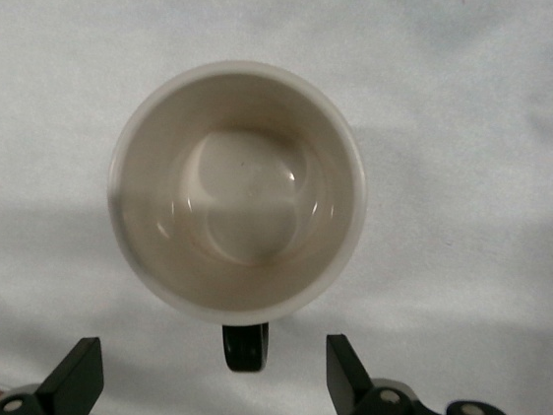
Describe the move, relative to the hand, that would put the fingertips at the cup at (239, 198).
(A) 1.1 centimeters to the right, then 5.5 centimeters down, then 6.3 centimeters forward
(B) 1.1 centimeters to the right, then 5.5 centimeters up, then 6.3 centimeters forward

B

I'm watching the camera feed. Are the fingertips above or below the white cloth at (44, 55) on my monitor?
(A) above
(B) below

B

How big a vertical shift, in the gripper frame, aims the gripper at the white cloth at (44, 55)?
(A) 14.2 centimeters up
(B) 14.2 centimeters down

A

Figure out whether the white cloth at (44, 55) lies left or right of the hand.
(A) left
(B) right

A

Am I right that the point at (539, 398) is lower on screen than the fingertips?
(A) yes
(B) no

A

